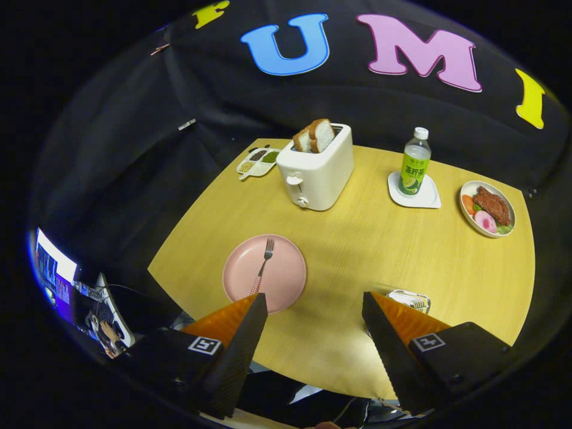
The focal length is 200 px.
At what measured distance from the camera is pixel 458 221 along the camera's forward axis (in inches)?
13.64

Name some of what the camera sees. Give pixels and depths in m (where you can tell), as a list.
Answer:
- small wooden tabletop (358, 256): 0.389 m
- white toaster (317, 170): 0.383 m
- condiment tray (257, 161): 0.729 m
- lit monitor (53, 270)
- drink bottle (415, 162): 0.343 m

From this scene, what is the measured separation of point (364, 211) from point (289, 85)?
624 millimetres

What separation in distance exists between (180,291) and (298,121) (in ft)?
2.757

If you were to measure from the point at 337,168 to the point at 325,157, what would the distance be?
0.204ft

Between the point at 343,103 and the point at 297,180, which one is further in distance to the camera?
the point at 343,103

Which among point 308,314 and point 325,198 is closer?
point 308,314

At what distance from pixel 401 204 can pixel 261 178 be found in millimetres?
461

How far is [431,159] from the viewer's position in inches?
22.51

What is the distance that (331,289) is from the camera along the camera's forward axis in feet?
1.190

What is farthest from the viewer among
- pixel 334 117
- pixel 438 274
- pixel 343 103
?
pixel 334 117

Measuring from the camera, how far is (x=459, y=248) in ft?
1.007

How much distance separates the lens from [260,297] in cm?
13.8

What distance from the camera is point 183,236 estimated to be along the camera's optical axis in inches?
23.83

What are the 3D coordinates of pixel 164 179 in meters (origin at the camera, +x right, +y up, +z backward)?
(-0.685, 0.225, -0.924)

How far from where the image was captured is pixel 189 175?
1027 mm

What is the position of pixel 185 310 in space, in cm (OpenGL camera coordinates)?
(-28.7, -28.7, -42.1)

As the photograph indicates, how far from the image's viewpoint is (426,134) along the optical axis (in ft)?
0.964
